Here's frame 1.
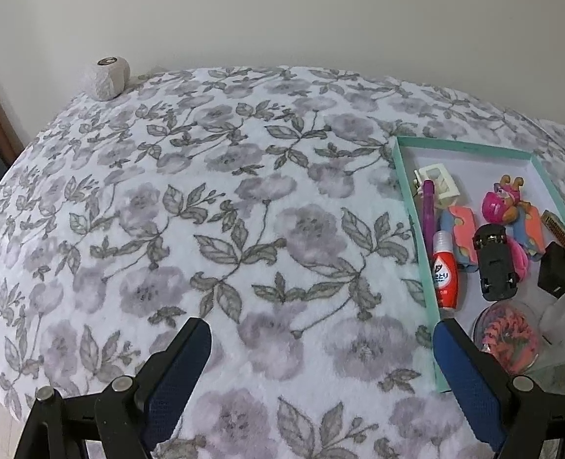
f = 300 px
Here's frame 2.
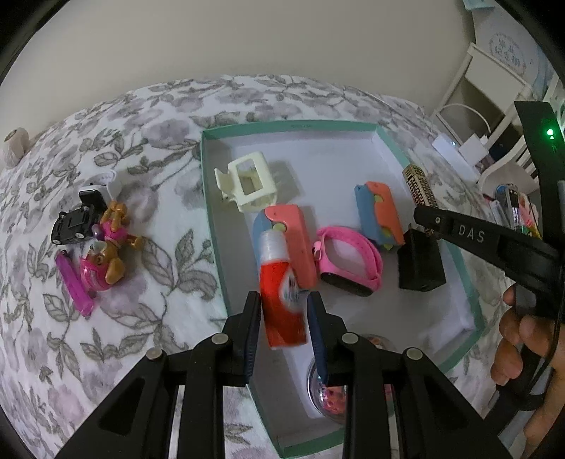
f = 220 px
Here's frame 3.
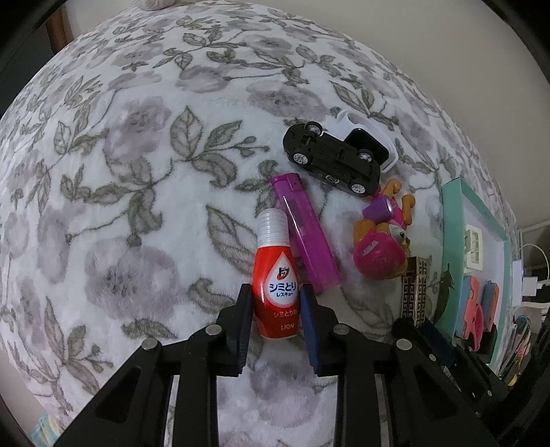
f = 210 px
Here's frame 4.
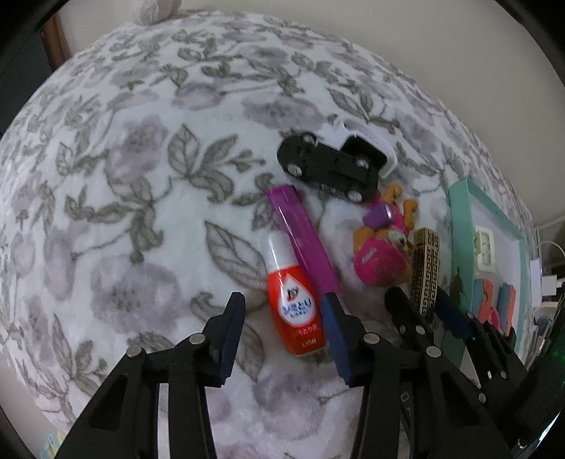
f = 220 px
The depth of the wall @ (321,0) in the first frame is 44.2 cm.
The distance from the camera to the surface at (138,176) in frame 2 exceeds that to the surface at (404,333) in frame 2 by 3.7 cm.
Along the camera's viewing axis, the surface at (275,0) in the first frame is 46.0 cm out.
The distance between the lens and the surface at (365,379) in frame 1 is 21.5 cm.
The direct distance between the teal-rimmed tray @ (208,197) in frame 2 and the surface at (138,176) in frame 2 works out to 11.4 cm.
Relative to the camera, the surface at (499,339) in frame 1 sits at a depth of 19.0 cm.
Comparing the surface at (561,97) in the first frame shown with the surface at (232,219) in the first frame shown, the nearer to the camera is the surface at (232,219) in the first frame shown.
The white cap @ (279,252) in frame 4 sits 12.6 cm from the camera.
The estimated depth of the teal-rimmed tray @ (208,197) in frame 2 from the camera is 16.7 cm.
